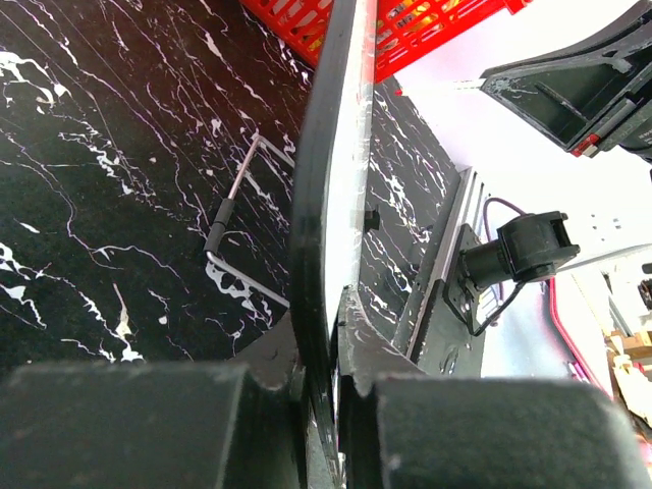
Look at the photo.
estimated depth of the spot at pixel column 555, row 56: 0.291 m.
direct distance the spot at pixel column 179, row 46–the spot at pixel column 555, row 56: 0.322 m.
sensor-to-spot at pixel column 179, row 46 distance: 0.370 m.
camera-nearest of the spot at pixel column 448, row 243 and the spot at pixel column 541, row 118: The spot at pixel column 541, row 118.
